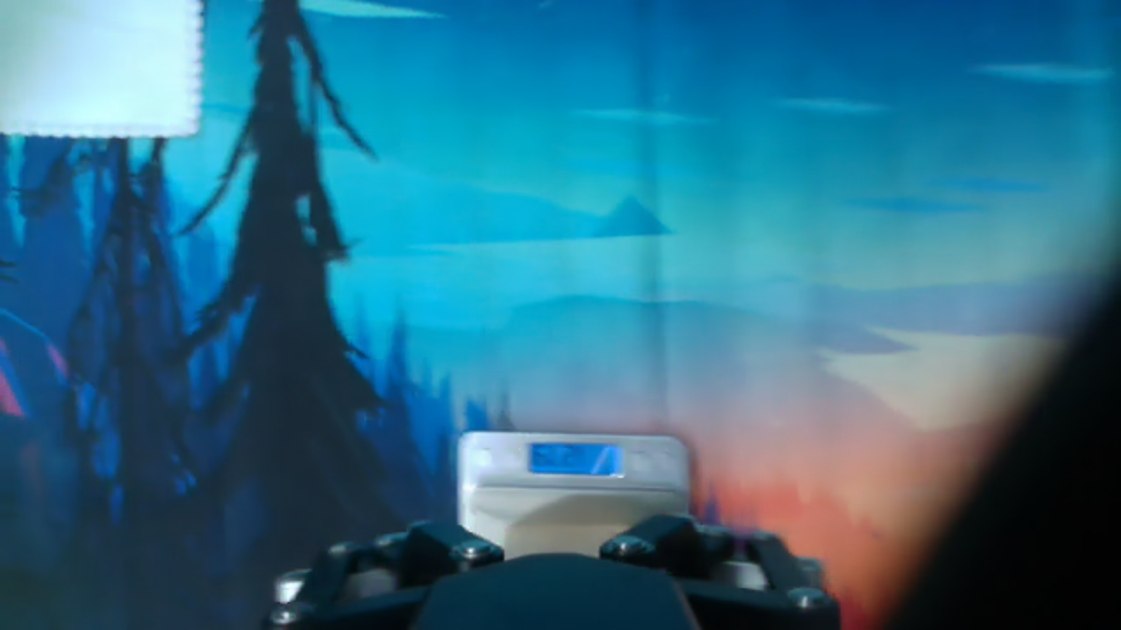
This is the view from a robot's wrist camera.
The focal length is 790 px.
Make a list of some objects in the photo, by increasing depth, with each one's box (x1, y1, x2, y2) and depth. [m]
white digital scale: [457, 432, 690, 558]; 0.375 m
white scalloped cloth: [0, 0, 201, 138]; 0.386 m

